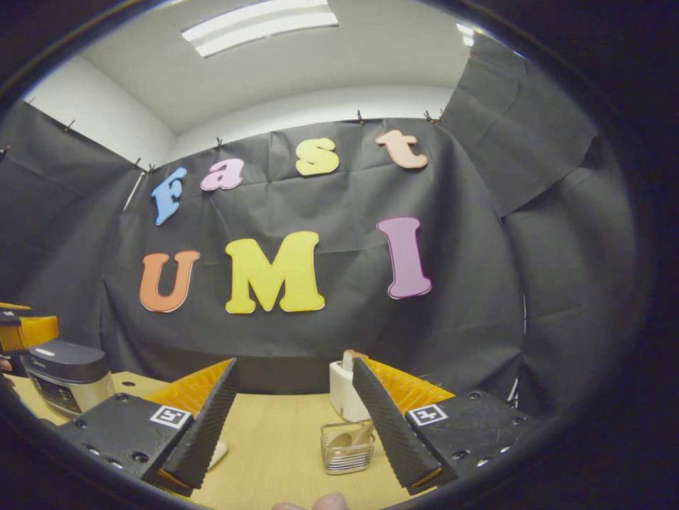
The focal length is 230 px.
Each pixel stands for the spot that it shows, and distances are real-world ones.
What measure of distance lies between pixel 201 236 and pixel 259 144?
0.645 m

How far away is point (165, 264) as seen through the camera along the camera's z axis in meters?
0.801

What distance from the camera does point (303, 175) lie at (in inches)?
37.12

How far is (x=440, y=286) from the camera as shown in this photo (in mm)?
728

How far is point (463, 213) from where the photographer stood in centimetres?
79.9

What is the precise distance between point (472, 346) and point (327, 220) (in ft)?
2.386

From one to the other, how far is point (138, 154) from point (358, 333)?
231.7 cm

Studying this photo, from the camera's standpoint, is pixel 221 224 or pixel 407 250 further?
pixel 221 224

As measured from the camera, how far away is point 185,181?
3.276ft

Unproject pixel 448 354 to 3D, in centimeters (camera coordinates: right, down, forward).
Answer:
(38.8, 35.8, 66.0)

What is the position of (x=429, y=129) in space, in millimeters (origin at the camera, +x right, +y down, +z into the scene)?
(517, -754, 1006)

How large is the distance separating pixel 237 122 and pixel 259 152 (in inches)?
48.05

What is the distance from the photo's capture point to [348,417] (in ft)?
1.400

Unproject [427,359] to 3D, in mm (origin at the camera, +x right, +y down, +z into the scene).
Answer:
(315, 377, 669)

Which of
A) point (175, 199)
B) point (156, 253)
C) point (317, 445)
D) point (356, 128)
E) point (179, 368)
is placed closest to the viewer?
point (317, 445)

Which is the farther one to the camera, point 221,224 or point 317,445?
point 221,224

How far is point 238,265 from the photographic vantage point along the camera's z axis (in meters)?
0.786

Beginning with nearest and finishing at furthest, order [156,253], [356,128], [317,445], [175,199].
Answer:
[317,445] → [156,253] → [175,199] → [356,128]

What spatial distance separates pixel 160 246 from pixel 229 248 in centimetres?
39.5

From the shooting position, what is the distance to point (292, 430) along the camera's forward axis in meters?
0.402

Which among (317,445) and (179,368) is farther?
(179,368)

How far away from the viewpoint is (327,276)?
0.752m

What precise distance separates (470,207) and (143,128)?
107.14 inches
